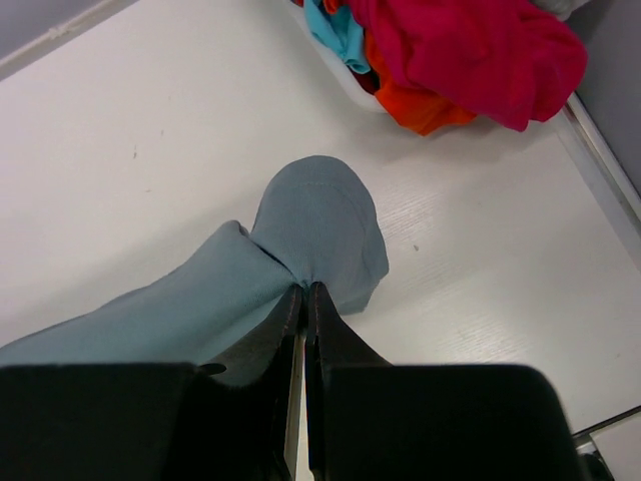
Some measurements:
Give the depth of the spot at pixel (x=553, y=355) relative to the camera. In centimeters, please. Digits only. 40.7
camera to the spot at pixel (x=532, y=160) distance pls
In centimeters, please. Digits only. 43.0
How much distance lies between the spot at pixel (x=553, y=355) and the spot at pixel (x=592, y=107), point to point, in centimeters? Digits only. 28.4
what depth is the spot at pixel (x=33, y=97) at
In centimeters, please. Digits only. 52.7
